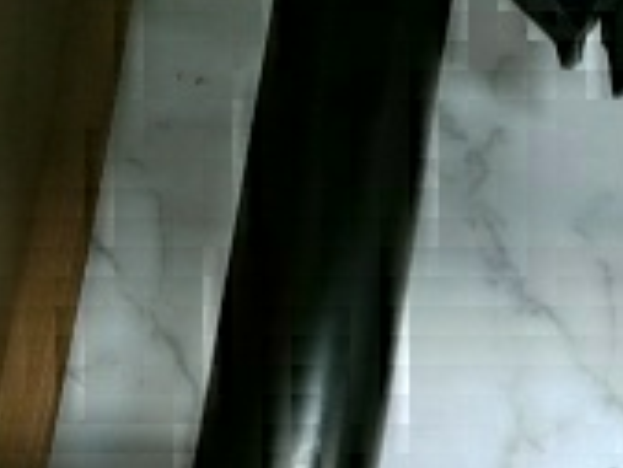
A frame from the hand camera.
Estimate the distance from the camera to the spot at x=466, y=248. I need it in centimetres.

20.5 cm

Estimate how far from the lens the spot at x=499, y=274 is. I need it in centimetres.

20.5 cm

Give the depth of the spot at x=160, y=71 relative to the camera. I need it in centimetres.

20.9 cm

Depth reading at the spot at x=536, y=237? I need it in centimetres.

20.6 cm

camera to the spot at x=388, y=451 distance pls
I need it in centimetres.

20.0 cm

I'd like the distance from the camera to the spot at x=492, y=42. I need it in centimetres.

21.0 cm

What is the distance between the camera and the spot at x=138, y=208? I need it in centimetres.

20.6 cm

